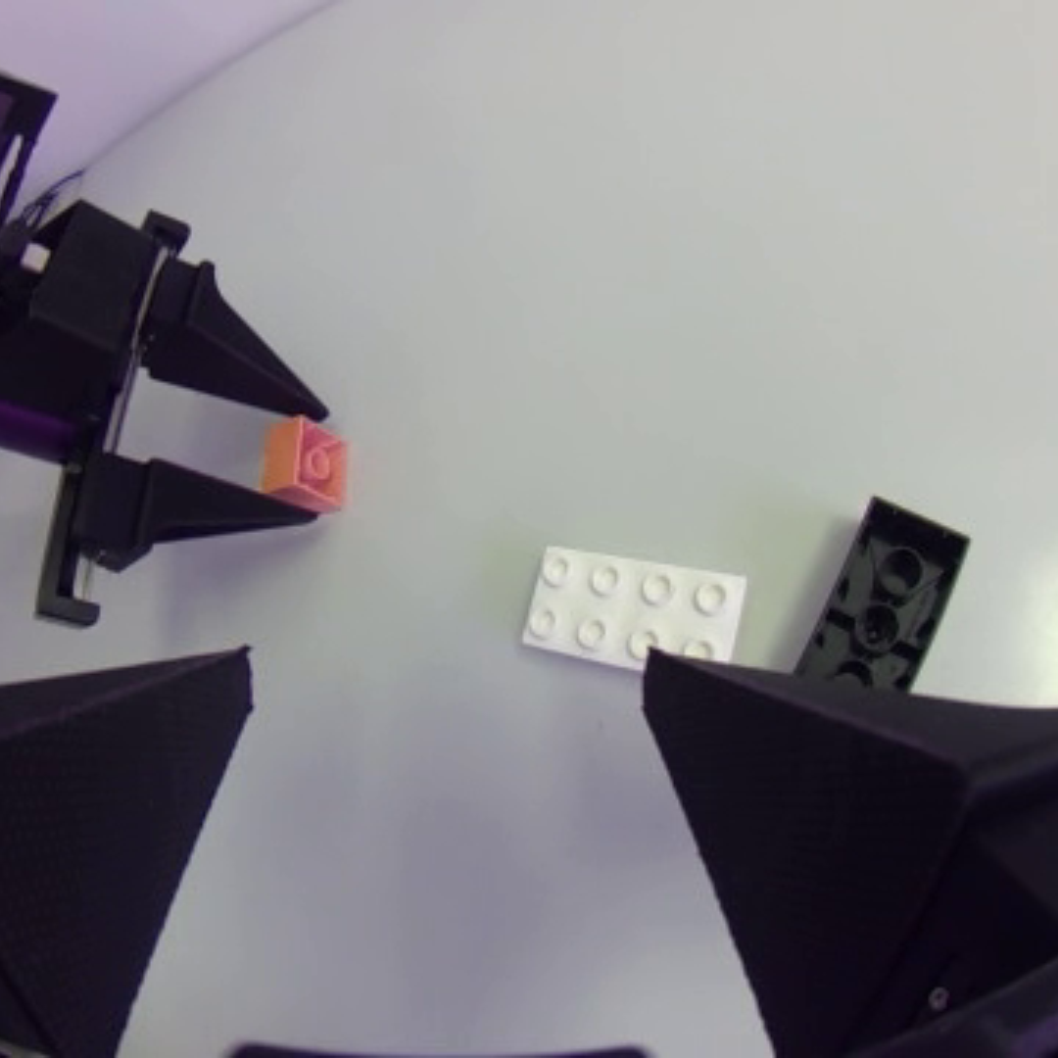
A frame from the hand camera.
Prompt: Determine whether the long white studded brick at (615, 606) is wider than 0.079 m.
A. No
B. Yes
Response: A. No

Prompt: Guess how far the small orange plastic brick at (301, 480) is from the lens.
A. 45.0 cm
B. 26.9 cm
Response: B. 26.9 cm

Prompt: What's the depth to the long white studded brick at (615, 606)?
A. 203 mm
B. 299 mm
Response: A. 203 mm

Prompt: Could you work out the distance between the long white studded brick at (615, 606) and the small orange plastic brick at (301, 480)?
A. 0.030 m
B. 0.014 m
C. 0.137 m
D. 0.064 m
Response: C. 0.137 m

